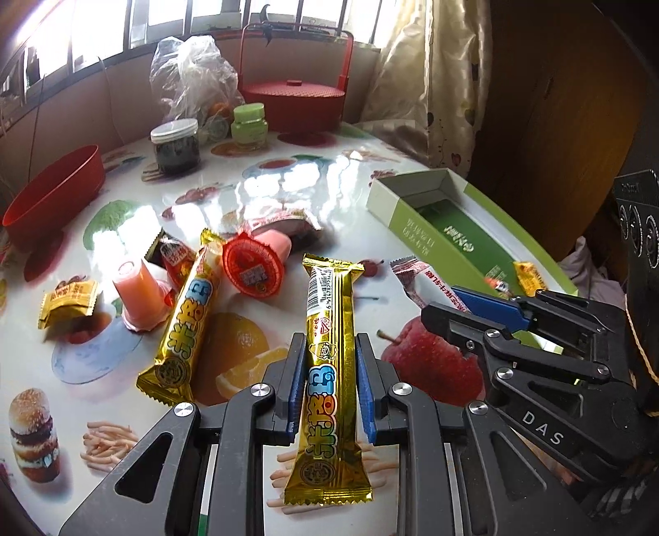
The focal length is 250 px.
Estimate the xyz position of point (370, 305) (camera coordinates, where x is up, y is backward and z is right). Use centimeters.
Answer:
(-2.2, -18.8, 3.2)

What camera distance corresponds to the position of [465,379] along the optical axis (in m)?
0.156

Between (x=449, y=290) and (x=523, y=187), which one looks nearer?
(x=449, y=290)

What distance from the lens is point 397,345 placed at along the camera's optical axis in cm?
16.9

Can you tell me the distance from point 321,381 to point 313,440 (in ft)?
0.084

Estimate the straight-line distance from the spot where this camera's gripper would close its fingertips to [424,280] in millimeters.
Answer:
68

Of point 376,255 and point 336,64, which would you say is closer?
point 376,255

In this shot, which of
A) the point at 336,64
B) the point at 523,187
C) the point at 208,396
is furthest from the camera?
the point at 523,187

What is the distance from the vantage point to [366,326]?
17.7cm

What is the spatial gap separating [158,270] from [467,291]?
235 millimetres

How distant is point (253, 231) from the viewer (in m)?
0.197

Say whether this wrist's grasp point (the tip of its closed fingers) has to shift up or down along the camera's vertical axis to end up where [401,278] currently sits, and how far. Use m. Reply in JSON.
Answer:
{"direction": "up", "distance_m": 0.034}

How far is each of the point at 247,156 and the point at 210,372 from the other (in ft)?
0.983

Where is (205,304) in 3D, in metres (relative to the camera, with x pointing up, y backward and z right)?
(-0.018, -0.148, -0.078)

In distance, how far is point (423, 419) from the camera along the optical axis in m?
0.064

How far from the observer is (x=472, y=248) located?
250 mm

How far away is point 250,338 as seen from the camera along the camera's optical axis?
0.518 feet

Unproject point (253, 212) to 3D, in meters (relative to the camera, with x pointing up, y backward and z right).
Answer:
(0.064, -0.239, -0.073)

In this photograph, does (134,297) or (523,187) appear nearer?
(134,297)

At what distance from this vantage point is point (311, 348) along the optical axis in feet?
0.364

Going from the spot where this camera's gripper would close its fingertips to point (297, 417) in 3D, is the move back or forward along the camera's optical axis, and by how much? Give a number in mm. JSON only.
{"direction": "back", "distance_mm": 53}

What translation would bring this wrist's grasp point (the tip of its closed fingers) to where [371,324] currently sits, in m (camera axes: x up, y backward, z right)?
(0.001, -0.047, 0.032)

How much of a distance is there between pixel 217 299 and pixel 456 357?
18.3cm

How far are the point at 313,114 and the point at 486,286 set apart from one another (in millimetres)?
402

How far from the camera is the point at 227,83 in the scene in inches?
12.55

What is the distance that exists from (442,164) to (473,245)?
0.507 meters

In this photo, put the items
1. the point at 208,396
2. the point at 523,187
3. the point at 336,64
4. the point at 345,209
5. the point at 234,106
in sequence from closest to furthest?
the point at 208,396 → the point at 345,209 → the point at 234,106 → the point at 336,64 → the point at 523,187
